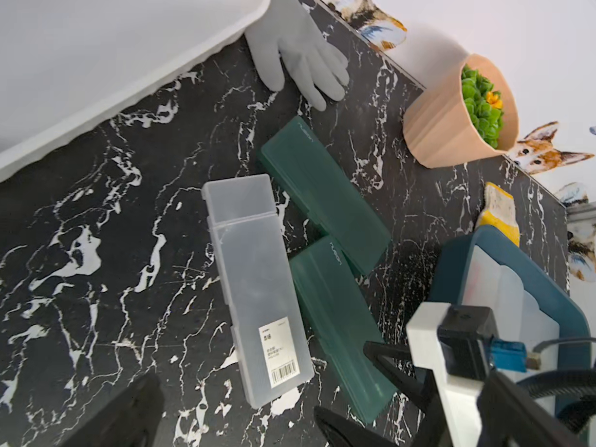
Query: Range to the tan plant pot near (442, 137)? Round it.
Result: Roughly 45 cm.
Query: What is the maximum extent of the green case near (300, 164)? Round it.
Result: Roughly 19 cm.
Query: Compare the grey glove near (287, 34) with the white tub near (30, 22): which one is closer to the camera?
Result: The white tub.
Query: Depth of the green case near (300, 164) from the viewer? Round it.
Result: Roughly 38 cm.
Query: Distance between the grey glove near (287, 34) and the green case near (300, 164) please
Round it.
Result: Roughly 16 cm.
